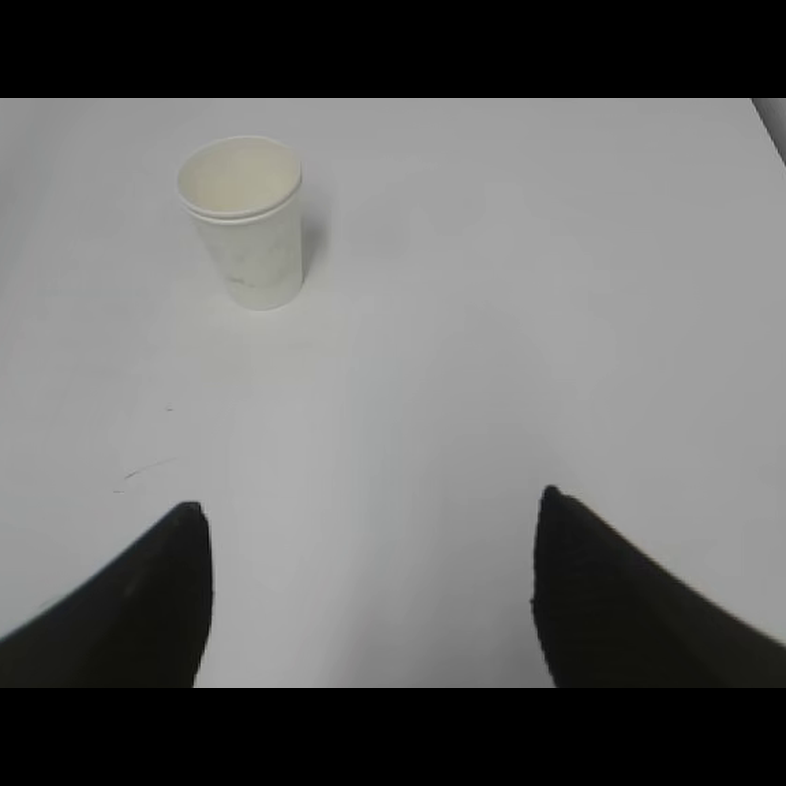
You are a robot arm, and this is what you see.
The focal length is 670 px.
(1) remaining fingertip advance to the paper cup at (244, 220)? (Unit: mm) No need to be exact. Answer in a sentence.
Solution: For the fingertips to be even with the paper cup at (244, 220), the arm must advance 283 millimeters.
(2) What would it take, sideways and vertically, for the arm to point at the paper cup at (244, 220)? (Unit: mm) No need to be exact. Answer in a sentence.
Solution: Relative to where the gripper currently aims, the paper cup at (244, 220) lies 65 millimeters left and 9 millimeters up.
